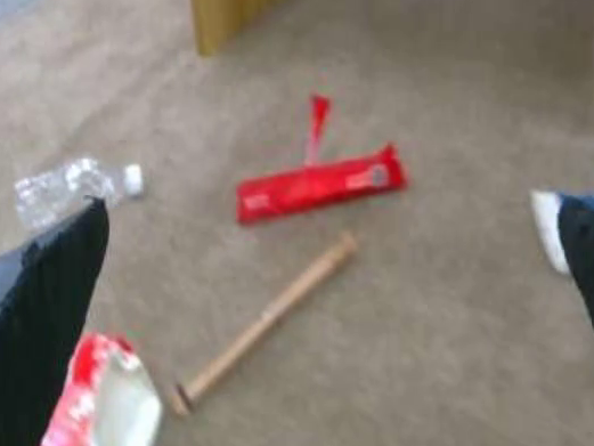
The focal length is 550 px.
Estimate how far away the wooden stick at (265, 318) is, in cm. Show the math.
Physical size: about 25.1 cm
Opposite edges: (173, 408), (351, 236)
Size in the image = sqrt((351 - 173)^2 + (408 - 236)^2) = 248 px
Distance = focal length * physical size / size in the image = 550 * 25.1 / 248 = 55.7 cm
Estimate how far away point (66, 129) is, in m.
0.90
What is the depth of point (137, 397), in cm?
50.2
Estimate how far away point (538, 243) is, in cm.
63.4
